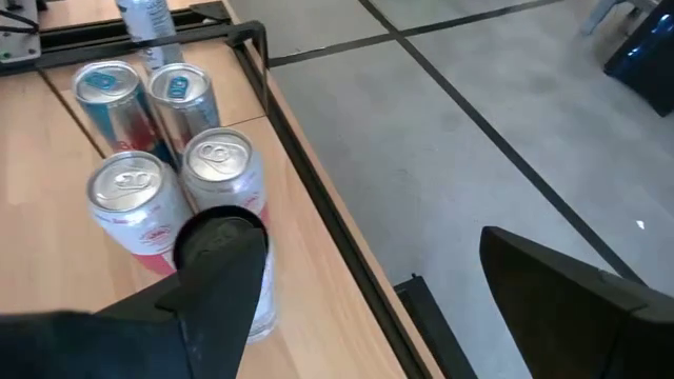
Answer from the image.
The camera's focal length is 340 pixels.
Does reaching the silver-and-blue canned beverage at pixel column 108, row 91 mean moving the hand left or right? Left
Is the pink-and-white raspberry can at pixel column 139, row 206 on the left or right of the gripper as seen in the photo? Left
Which vertical adjustment, up or down in the camera picture, aims the jaws straight at the silver-and-blue canned beverage at pixel column 108, row 91? Up
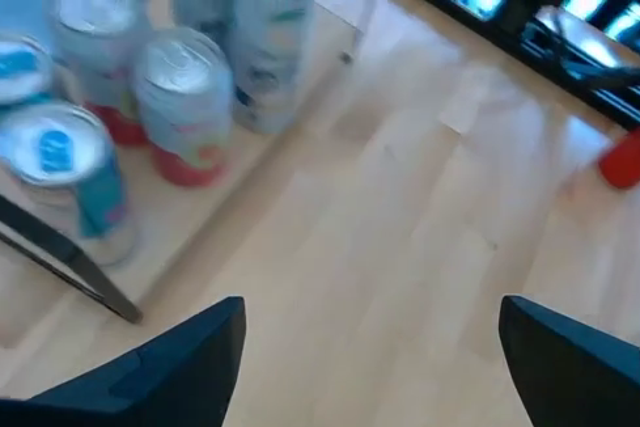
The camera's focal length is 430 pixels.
Does reaching the silver-and-blue canned beverage at pixel column 3, row 70 mean moving the hand left or right? Left
Is the silver can at pixel column 102, row 26 on the left or right of the gripper as seen in the photo? Left
Which vertical adjustment, up or down in the camera picture, aims the jaws straight at the silver-and-blue canned beverage at pixel column 3, row 70? Up
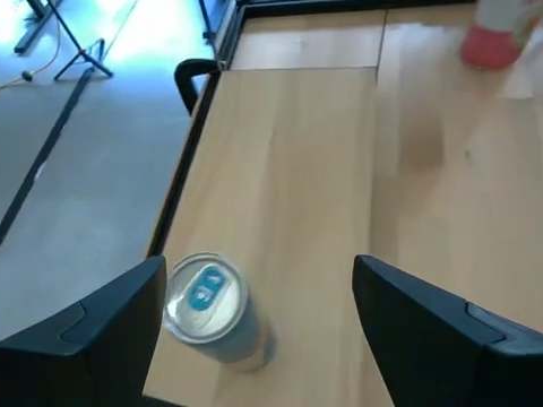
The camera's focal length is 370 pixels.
Does reaching the silver-and-blue canned beverage mean moving the hand left or right? Left
Which vertical adjustment, up or down in the camera picture, aims the jaws straight at the silver-and-blue canned beverage? Down
